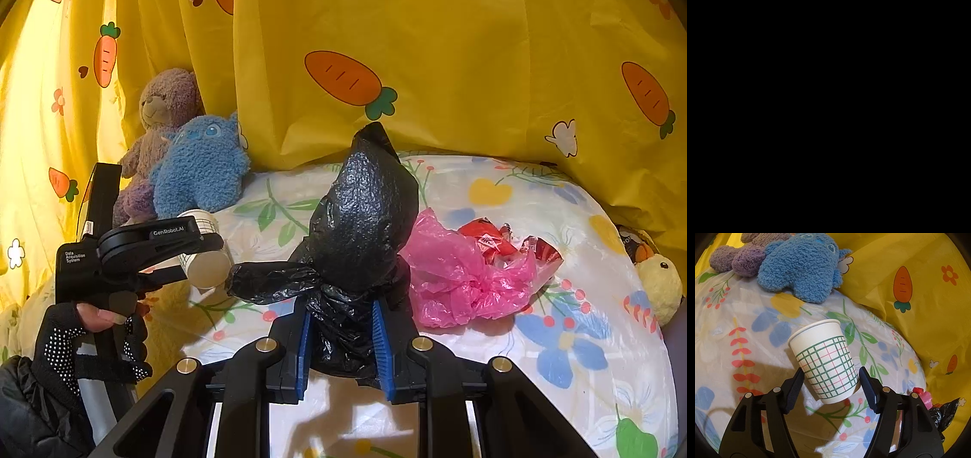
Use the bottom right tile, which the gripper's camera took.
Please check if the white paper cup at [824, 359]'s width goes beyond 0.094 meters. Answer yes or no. No.
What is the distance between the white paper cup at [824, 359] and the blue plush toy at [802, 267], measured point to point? 0.172 meters.
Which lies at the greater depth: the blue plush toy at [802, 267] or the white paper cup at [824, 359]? The blue plush toy.
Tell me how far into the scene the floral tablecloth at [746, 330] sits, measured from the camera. 0.112 meters.
